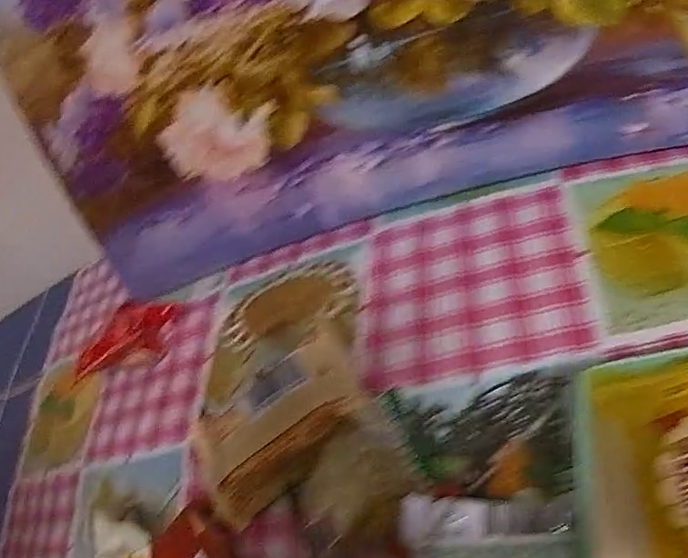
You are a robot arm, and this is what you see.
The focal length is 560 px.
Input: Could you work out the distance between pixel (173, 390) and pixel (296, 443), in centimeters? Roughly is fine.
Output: It comes to 15 cm.
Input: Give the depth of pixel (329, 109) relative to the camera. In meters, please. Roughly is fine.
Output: Around 0.34 m.
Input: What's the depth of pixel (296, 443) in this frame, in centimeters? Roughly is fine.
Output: Around 25 cm.
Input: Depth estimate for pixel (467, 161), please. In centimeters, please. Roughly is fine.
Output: About 34 cm from the camera.
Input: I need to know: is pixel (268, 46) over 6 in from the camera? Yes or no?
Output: yes
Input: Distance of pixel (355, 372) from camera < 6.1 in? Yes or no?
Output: no
